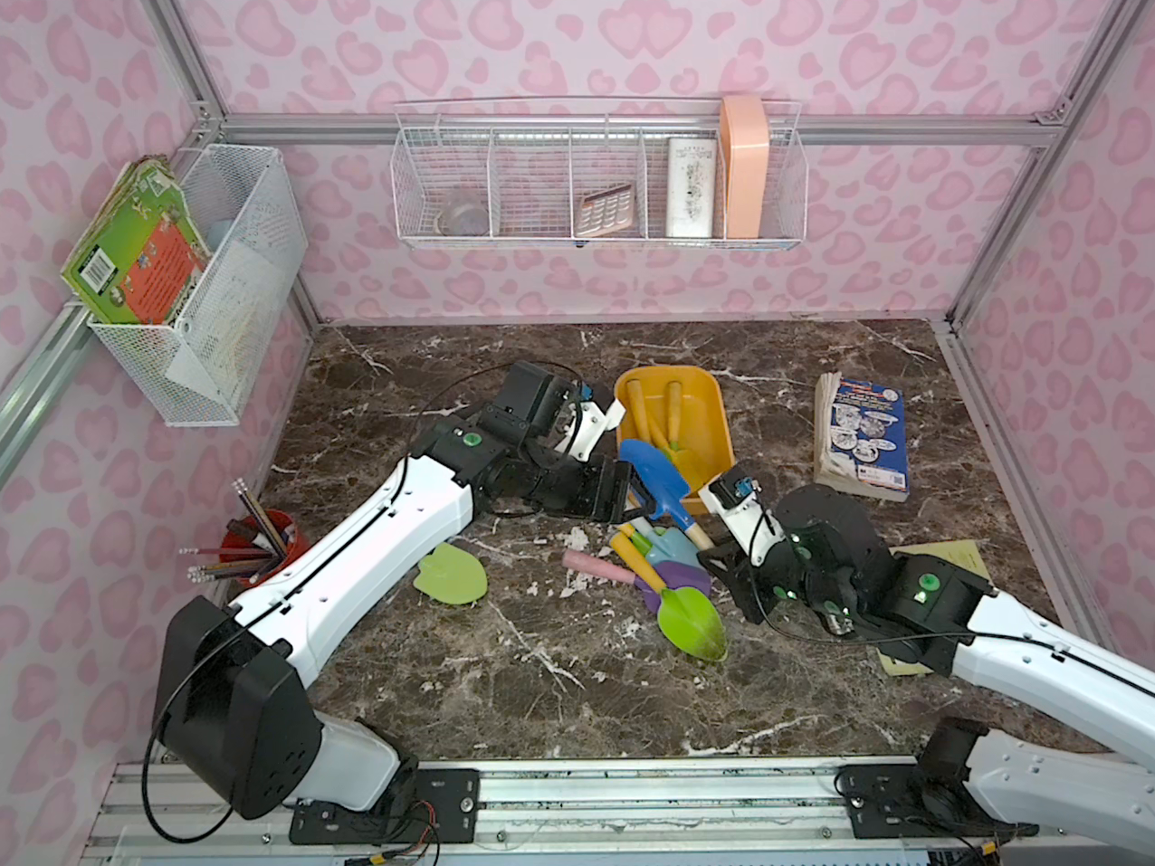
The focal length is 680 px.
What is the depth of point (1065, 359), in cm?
101.9
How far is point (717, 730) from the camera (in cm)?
80.3
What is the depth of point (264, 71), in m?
0.926
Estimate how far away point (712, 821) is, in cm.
74.1
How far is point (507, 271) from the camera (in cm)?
119.5
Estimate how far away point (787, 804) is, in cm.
76.1
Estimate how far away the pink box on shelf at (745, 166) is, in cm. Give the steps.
Opposite edges: (742, 94), (748, 239)
Physical size ~ 18.5 cm
Apparent size = sqrt((748 - 742)**2 + (239 - 94)**2) = 145 px
Depth = focal length * physical size / apparent size = 680 * 18.5 / 145 = 86.8 cm
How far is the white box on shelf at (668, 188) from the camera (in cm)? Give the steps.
Opposite edges: (667, 238), (668, 137)
Physical size ~ 13.7 cm
Apparent size = sqrt((668 - 667)**2 + (238 - 137)**2) = 101 px
Depth = focal length * physical size / apparent size = 680 * 13.7 / 101 = 92.2 cm
